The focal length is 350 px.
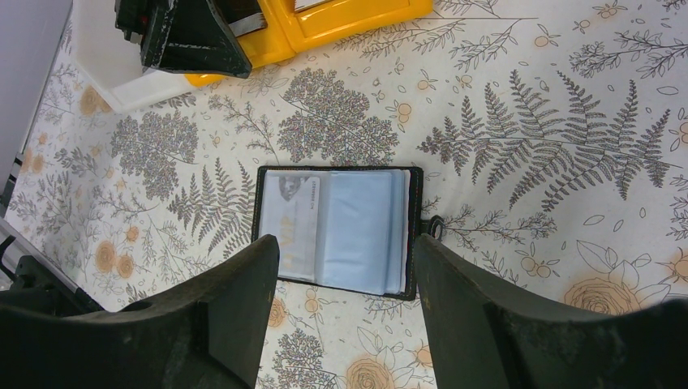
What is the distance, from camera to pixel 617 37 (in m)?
0.233

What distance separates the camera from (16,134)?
1.826ft

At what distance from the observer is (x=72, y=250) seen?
1.506 ft

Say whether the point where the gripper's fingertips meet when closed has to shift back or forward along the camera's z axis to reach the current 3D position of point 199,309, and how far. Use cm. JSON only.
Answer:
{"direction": "back", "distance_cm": 7.6}

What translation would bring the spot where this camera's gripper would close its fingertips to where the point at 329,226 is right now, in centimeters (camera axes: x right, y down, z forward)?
(-1.4, 0.5, 14.5)

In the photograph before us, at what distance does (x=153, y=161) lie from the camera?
41.0cm

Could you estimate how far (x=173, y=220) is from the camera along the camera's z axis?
387mm

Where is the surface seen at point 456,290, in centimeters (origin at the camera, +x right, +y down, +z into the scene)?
(2.8, 2.4, 9.0)

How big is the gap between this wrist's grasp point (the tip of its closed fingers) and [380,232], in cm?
13.0

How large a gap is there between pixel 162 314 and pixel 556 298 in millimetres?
245

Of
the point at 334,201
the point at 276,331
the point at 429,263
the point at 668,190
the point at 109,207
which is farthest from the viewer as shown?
the point at 109,207

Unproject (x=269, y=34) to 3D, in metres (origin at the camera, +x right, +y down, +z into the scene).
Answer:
(-0.067, -0.142, 0.302)

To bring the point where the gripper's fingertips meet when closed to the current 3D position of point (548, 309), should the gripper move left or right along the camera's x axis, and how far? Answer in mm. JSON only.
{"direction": "right", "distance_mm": 41}

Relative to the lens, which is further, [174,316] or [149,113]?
[149,113]

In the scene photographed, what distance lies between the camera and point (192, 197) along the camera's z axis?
378 millimetres

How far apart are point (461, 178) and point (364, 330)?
0.469 ft

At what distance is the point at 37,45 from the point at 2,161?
0.198m

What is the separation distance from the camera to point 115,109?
16.78 inches

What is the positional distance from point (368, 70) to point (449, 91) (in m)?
0.075

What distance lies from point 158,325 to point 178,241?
0.359m

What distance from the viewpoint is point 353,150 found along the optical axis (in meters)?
0.305

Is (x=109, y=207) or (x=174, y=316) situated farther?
(x=109, y=207)

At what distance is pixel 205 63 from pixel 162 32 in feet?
0.155

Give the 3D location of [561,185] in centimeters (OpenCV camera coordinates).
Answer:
(14.6, -0.9, 23.8)

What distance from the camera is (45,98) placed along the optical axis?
529 mm

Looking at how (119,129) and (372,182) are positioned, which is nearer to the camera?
(372,182)

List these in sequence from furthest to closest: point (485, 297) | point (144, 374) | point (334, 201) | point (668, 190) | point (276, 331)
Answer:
point (276, 331), point (334, 201), point (668, 190), point (485, 297), point (144, 374)
